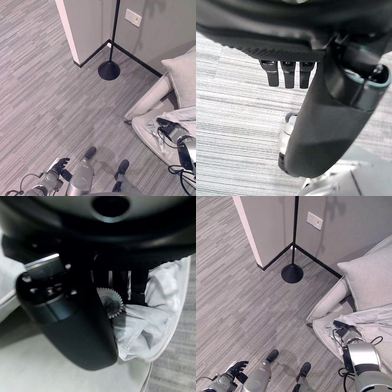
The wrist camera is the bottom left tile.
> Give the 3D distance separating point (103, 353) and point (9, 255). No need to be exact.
9 cm
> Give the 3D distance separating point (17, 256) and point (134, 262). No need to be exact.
7 cm
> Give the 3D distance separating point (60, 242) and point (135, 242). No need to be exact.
4 cm
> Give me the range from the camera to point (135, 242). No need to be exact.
7 cm
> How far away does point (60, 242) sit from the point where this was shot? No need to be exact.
7 cm
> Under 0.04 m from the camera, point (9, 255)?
No
